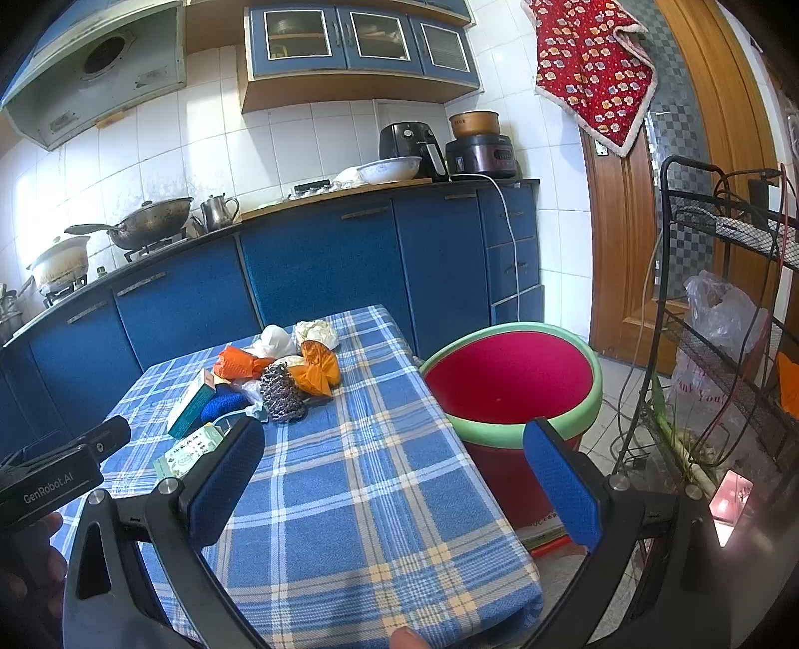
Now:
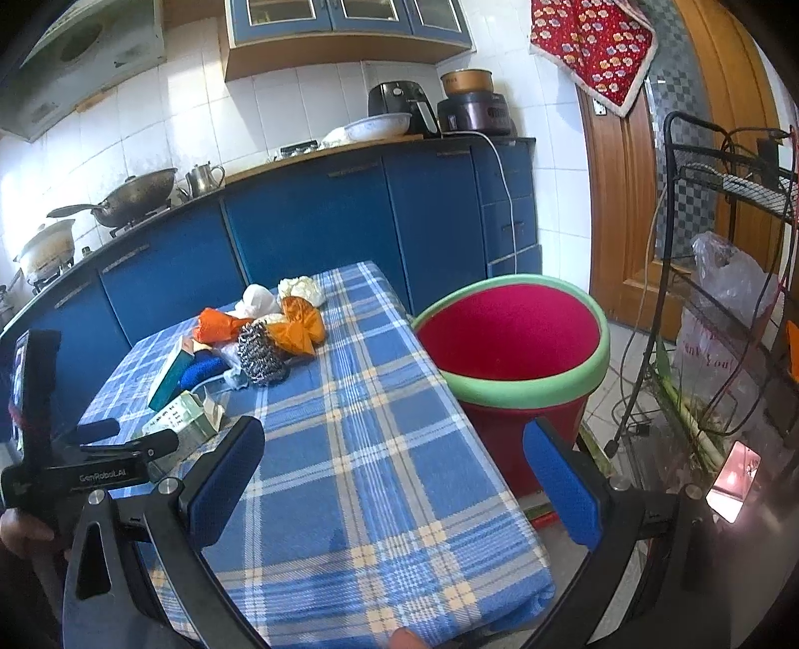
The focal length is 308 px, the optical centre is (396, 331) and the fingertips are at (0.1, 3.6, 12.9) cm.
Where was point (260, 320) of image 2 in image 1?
[281, 362]
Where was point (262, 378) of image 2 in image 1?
[283, 415]
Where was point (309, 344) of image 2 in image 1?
[327, 386]
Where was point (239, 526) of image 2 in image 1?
[264, 547]
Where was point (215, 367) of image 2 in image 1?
[237, 402]
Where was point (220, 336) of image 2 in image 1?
[242, 374]
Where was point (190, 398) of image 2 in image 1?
[213, 430]
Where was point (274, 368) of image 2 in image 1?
[295, 407]
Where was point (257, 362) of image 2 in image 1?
[279, 401]
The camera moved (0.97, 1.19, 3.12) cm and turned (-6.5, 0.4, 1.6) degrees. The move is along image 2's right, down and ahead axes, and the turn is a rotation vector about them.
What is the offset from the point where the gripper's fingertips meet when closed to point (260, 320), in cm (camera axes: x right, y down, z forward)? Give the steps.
Match in image 1: (281, 362)
Lens distortion: too large to triangulate
Depth: about 28.7 cm
Right of the camera: about -13.7 cm
Down from the camera: about -1.1 cm
From the fingertips = (right, down, depth) - fingertips = (-13.7, -1.1, 28.7) - (0.1, 3.6, 12.9) = (-13.8, -4.7, 15.8) cm
If I closed now, would that point be between the fingertips? no
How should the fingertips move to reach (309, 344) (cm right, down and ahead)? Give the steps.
Match in image 1: (327, 386)
Lens distortion: small
Corrected for the turn = (327, 386) rotated by (6.5, -0.4, -1.6) degrees = (327, 352)
Shift in x = 327 - 309 = 18 px
Pixels from centre = 327 - 396 = -69 px
Depth = (focal length * move right - pixels from centre * move ahead) / shift = (308 * 0.97 - (-69) * 3.12) / 18 = (298.76 - (-215.28)) / 18 = 514.04 / 18 = 28.6 cm
Right of the camera: about -8.3 cm
Down from the camera: about 1.3 cm
From the fingertips = (right, down, depth) - fingertips = (-8.3, 1.3, 28.6) - (0.1, 3.6, 12.9) = (-8.4, -2.3, 15.7) cm
If I closed now, would that point be between the fingertips? no
